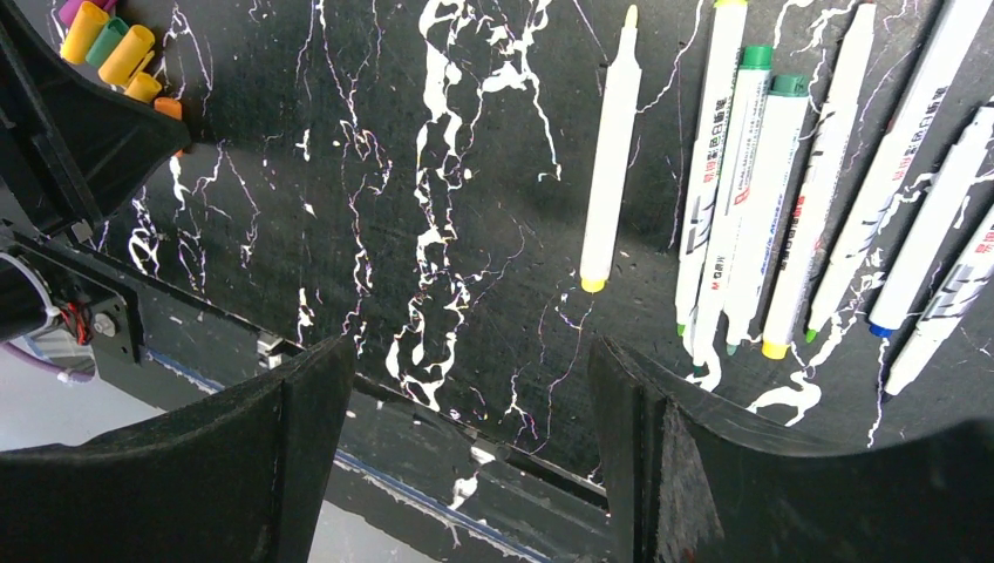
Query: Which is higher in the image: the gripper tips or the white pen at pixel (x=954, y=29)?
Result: The white pen at pixel (x=954, y=29) is higher in the image.
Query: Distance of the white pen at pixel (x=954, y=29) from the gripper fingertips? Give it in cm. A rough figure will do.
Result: 17 centimeters in a straight line.
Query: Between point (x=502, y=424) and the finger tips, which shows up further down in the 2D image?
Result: In the 2D image, point (x=502, y=424) appears further down.
